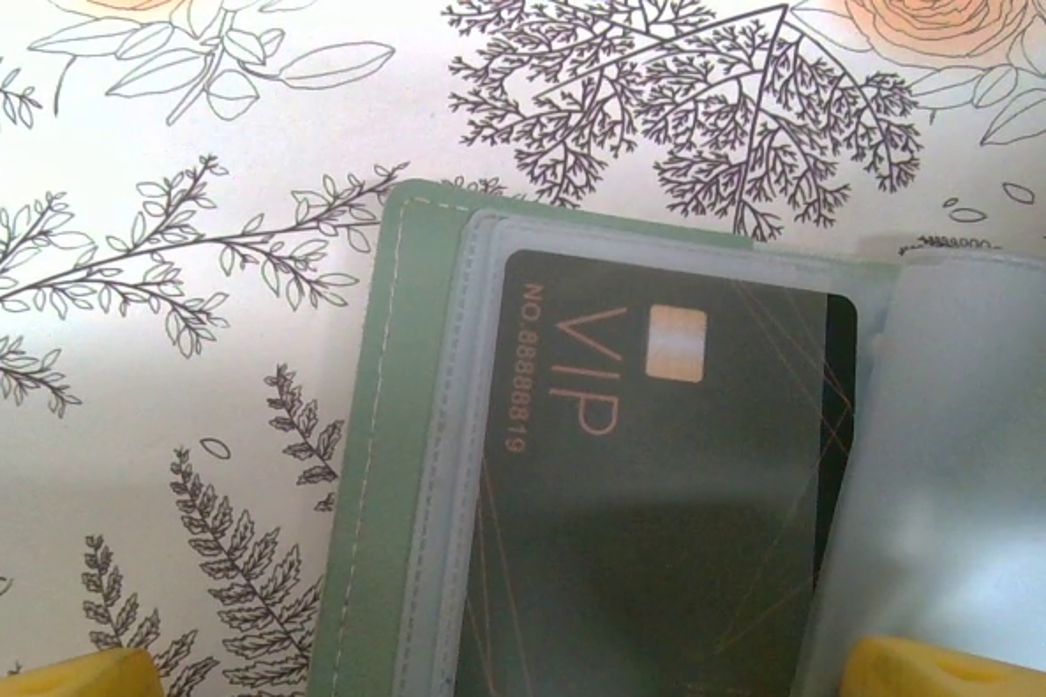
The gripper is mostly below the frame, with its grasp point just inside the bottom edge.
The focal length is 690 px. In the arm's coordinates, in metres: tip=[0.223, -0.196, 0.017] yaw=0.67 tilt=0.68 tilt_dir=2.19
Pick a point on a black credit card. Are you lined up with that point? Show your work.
Black credit card: pixel (667, 436)
Where the gripper would land if lowered vertically: (500, 676)
Offset right in the image ~ 0.024 m
Offset up in the image ~ 0.032 m
Image right, in the arm's axes = (cos(yaw), sin(yaw)) = (cos(0.67), sin(0.67)) = (0.784, 0.621)
Image up, in the arm's axes = (-sin(yaw), cos(yaw)) = (-0.621, 0.784)
Move = offset right * image right + offset up * image up = 0.024 * (0.784, 0.621) + 0.032 * (-0.621, 0.784) = (-0.001, 0.040) m
Goal = tip + move = (0.223, -0.196) + (-0.001, 0.040) = (0.222, -0.156) m
Length of the move = sqrt((-0.001)**2 + 0.040**2) = 0.040 m
Lined up (within 0.02 m)? 0.040 >= 0.02, so no
